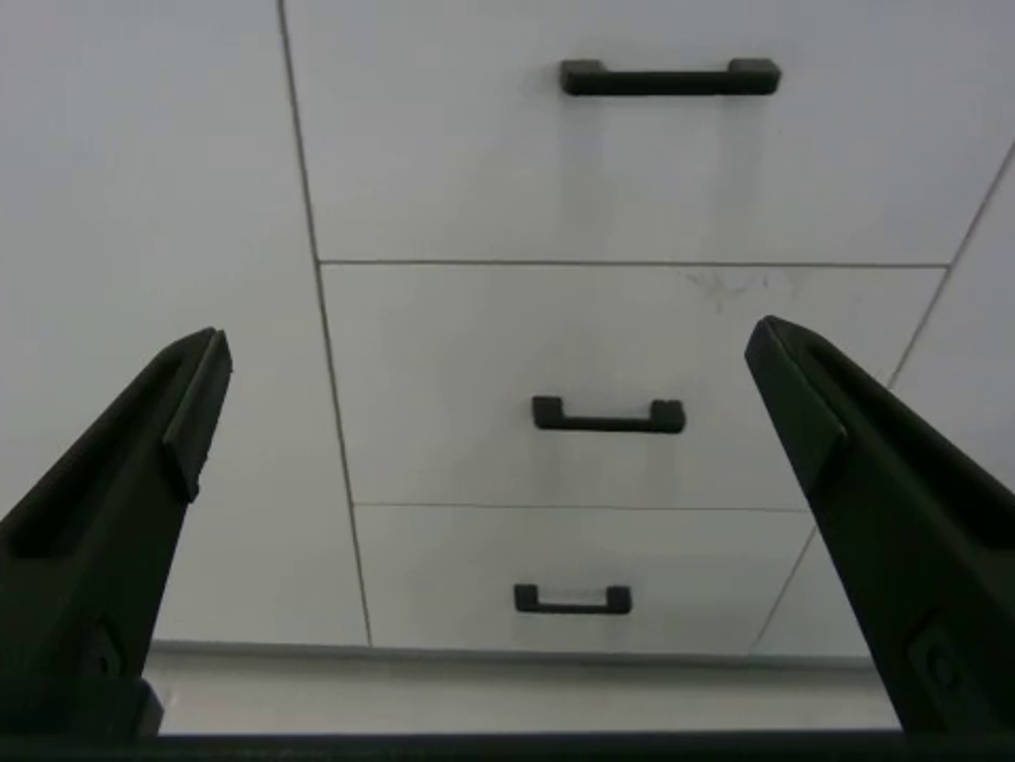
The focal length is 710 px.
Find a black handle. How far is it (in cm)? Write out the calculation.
Position in the image: (751, 75)
Endpoints: (561, 78), (779, 78)
Span in pixels = 779 − 561 = 218 px
Actual span ≈ 10.1 cm
Distance = focal length × actual span / span in pixels = 710 × 10.1 / 218 = 32.9 cm
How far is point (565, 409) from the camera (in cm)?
48.7
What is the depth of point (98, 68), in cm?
35.9
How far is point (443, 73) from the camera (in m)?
0.352
